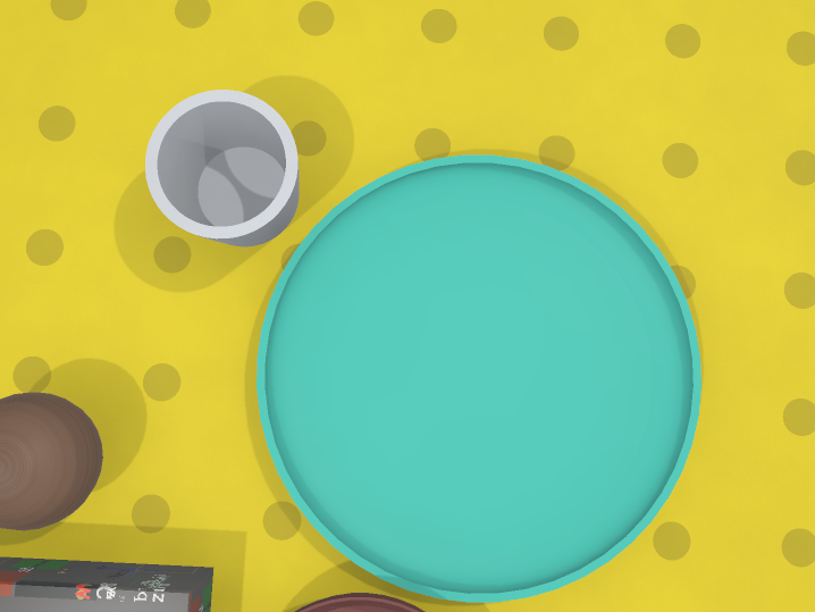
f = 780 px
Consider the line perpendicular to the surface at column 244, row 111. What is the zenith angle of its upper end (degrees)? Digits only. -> 84
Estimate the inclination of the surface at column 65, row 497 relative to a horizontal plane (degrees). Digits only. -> 62
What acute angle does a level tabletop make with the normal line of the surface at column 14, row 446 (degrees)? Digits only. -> 68
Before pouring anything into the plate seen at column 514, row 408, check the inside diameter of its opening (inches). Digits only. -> 7.5
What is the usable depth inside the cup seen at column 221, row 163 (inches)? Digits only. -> 1.8
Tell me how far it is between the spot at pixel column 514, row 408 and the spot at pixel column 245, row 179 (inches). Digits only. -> 6.4
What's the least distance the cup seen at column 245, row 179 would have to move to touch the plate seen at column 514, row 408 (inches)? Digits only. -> 0.4
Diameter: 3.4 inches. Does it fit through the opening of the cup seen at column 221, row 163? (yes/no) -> No.
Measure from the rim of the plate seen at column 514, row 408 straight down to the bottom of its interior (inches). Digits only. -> 0.4
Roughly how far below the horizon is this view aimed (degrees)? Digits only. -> 85
